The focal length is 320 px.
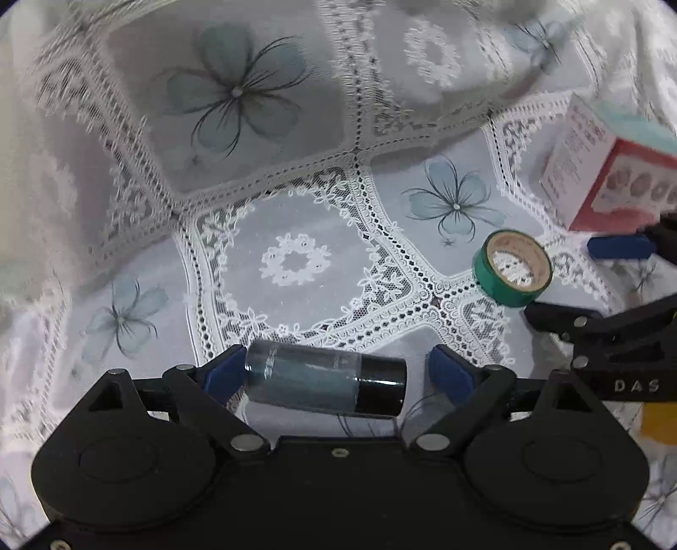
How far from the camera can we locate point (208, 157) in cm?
15.8

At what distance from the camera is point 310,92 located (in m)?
0.15

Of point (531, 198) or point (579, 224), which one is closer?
point (579, 224)

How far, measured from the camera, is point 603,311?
0.515ft

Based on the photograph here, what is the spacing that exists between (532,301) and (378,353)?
95mm

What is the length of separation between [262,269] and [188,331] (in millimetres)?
58

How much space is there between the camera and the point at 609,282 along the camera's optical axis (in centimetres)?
17.0

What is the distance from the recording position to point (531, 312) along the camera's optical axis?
153mm

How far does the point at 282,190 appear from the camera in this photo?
0.664ft

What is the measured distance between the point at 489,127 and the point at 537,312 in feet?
0.52

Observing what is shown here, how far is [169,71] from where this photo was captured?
11.0 cm

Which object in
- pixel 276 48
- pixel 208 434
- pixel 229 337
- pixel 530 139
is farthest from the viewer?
pixel 530 139

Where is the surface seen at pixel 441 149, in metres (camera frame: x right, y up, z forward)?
(0.076, 0.097, 0.219)

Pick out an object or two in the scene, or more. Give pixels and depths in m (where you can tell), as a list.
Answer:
- small bottle [325,382]: 0.125 m
- lace tablecloth [291,203]

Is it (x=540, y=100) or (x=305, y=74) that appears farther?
(x=540, y=100)

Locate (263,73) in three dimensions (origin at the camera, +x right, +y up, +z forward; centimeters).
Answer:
(-3.9, 10.1, 13.0)

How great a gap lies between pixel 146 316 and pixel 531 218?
28.0cm

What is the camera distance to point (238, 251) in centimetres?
19.5
